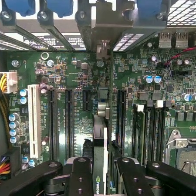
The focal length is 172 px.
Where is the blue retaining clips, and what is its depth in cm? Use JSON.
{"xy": [58, 2], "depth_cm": 7.9}
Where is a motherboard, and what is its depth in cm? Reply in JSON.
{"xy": [84, 80], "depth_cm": 20.2}
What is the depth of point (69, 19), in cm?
9.2
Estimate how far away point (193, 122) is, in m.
0.205
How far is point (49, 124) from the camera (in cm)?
20.7
